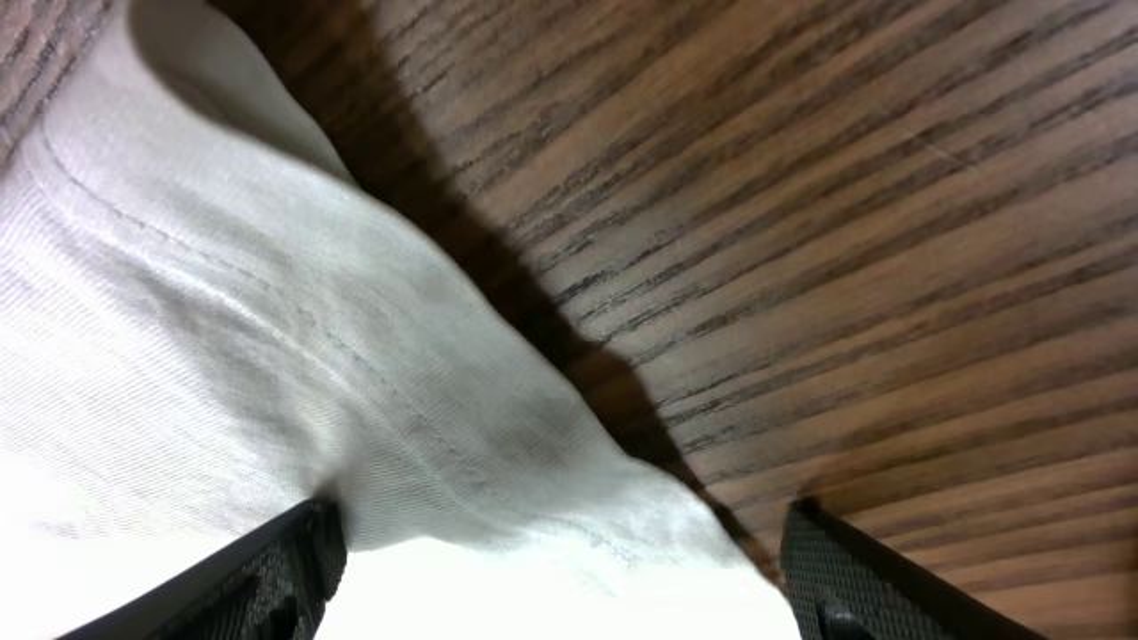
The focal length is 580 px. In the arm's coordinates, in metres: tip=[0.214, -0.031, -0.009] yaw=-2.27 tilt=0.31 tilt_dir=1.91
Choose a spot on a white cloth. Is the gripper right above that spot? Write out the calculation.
White cloth: pixel (262, 358)
Going straight down, the gripper lands at: (562, 529)
Offset right in the image ≈ -0.040 m
Offset up in the image ≈ 0.035 m
Image right, in the arm's axes = (cos(yaw), sin(yaw)) = (cos(-2.27), sin(-2.27)) = (-0.644, -0.765)
Image up, in the arm's axes = (-sin(yaw), cos(yaw)) = (0.765, -0.644)
Move = offset right × image right + offset up × image up = -0.040 × (-0.644, -0.765) + 0.035 × (0.765, -0.644) = (0.053, 0.008) m
Goal = tip + move = (0.214, -0.031) + (0.053, 0.008) = (0.267, -0.023) m
Distance to move = √(0.053² + 0.008²) = 0.054 m
Lined up (within 0.02 m)? 0.054 ≥ 0.02, so no
